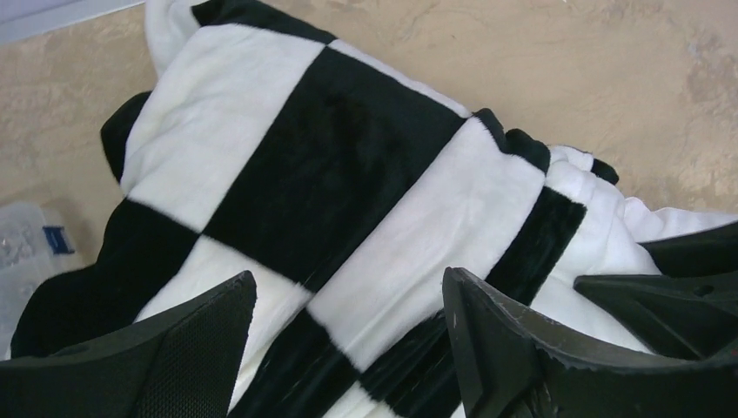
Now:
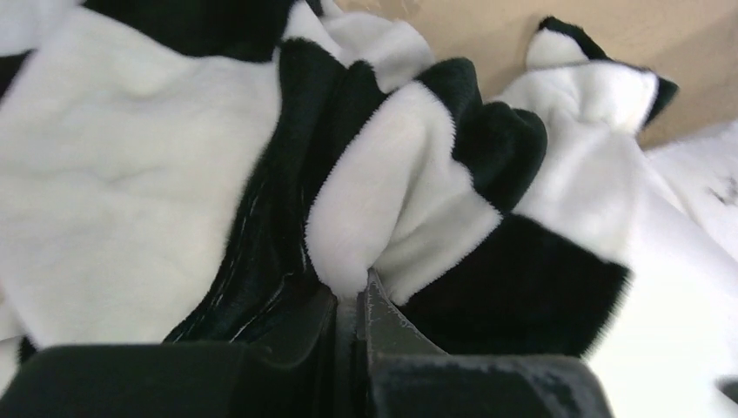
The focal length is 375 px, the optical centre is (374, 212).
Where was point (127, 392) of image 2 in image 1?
on the gripper
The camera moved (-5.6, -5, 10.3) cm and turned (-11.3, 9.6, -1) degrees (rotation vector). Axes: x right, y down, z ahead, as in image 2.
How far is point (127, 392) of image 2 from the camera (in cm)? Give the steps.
Match in image 1: it moves with the camera, so can't triangulate
Depth by eye ≈ 3.1 cm
